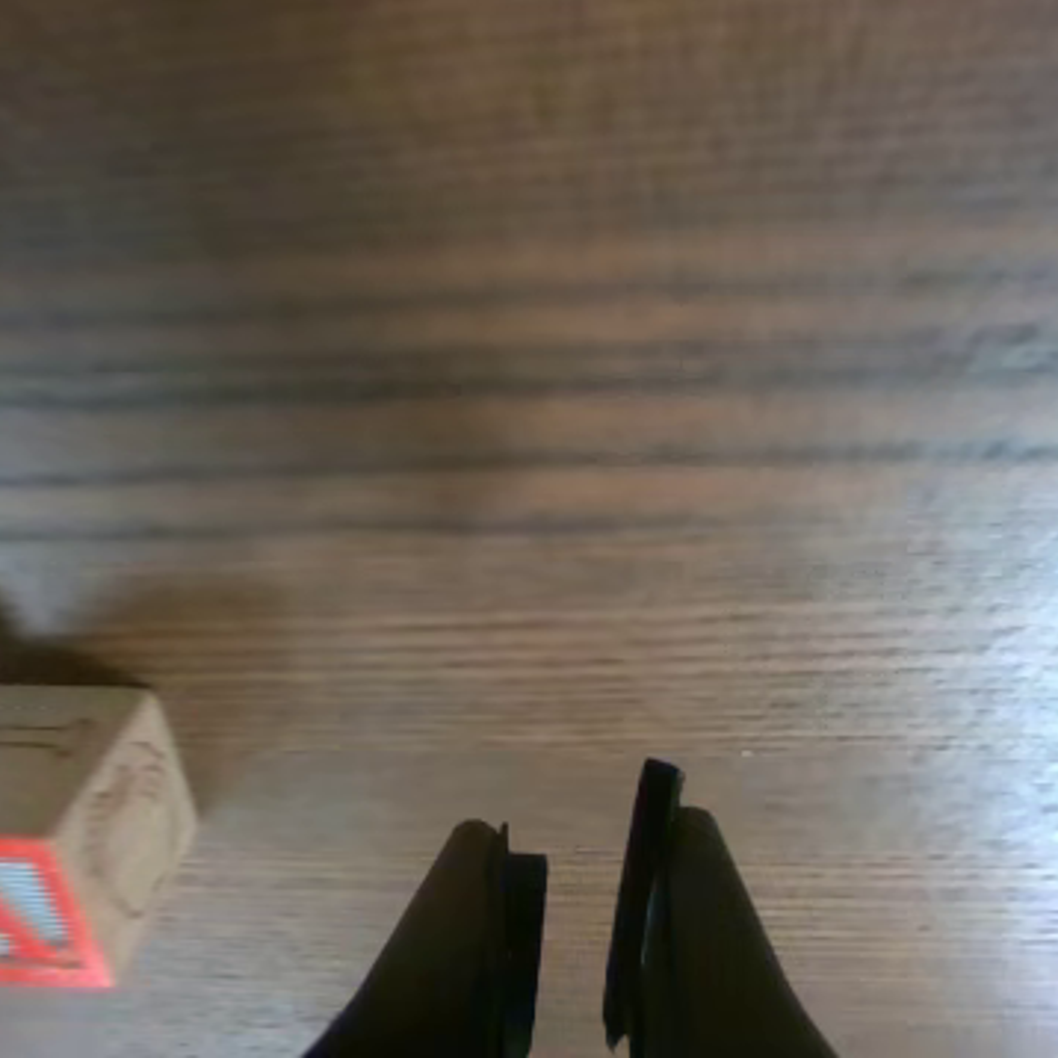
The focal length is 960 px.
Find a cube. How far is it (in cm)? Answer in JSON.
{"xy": [19, 846], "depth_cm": 12.2}
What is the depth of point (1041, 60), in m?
0.094
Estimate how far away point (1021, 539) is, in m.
0.119
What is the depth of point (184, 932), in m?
0.178
